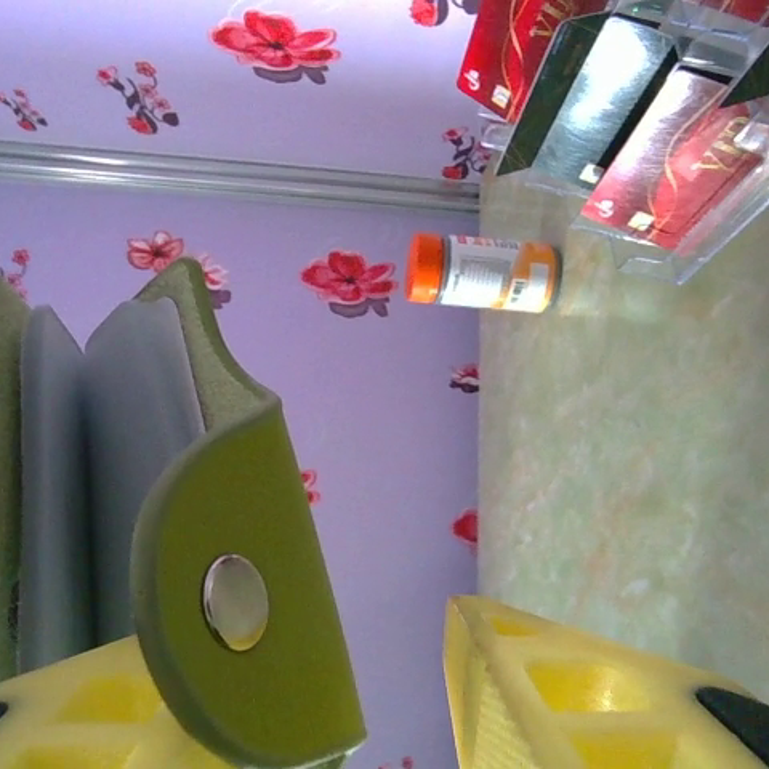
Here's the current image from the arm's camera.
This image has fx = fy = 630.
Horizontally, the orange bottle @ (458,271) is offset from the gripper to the right.
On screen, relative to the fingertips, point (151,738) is lower.
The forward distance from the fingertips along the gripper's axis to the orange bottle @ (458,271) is 377 millimetres.
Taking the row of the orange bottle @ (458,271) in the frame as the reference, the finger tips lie below it.
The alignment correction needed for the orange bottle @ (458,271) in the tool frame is 86 millimetres to the right and 43 millimetres down.
